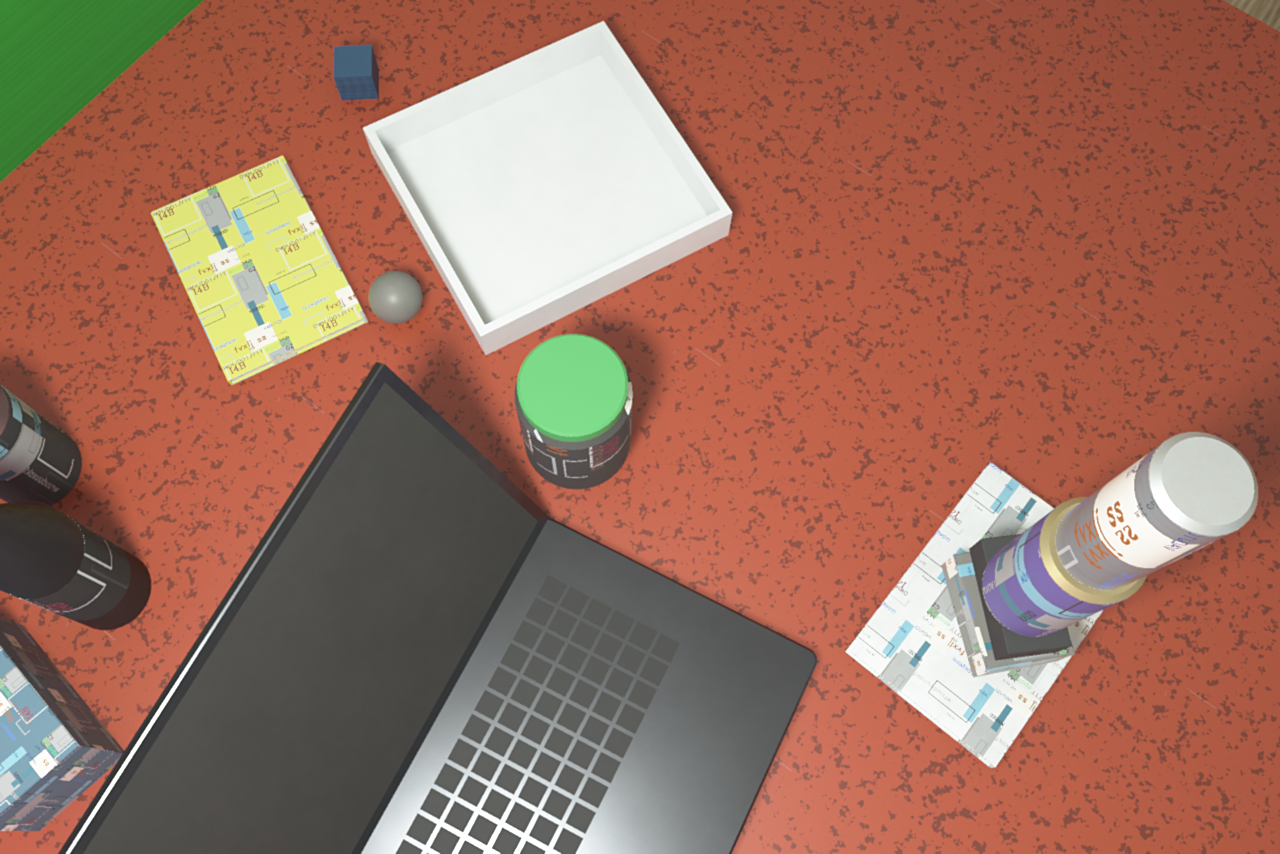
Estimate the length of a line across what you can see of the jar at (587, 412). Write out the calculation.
Real size ≈ 8.0 cm
Endpoints: (517, 412), (631, 412)
Apparent size = 631 − 517 = 114 px
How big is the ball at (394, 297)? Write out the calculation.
Real size ≈ 4.2 cm
Endpoints: (368, 297), (422, 297)
Apparent size = 422 − 368 = 54 px
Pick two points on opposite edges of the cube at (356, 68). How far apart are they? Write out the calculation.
Real size ≈ 4.5 cm
Endpoints: (356, 45), (356, 99)
Apparent size = 99 − 45 = 54 px
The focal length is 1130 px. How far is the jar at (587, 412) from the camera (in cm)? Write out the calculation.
Depth = focal length × real size / apparent size = 1130 × 8.0 / 114 = 79.3 cm
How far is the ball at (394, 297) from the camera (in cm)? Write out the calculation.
Depth = focal length × real size / apparent size = 1130 × 4.2 / 54 = 87.9 cm
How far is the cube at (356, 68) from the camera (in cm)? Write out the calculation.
Depth = focal length × real size / apparent size = 1130 × 4.5 / 54 = 94.2 cm
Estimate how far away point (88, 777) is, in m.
0.791
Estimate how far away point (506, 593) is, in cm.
84.8
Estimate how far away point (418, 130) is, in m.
0.986
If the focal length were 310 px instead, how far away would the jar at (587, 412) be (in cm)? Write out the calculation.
Depth = focal length × real size / apparent size = 310 × 8.0 / 114 = 21.8 cm
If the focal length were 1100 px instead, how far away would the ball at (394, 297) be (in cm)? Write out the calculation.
Depth = focal length × real size / apparent size = 1100 × 4.2 / 54 = 85.6 cm
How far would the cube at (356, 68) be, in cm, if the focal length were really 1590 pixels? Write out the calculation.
Depth = focal length × real size / apparent size = 1590 × 4.5 / 54 = 132.5 cm
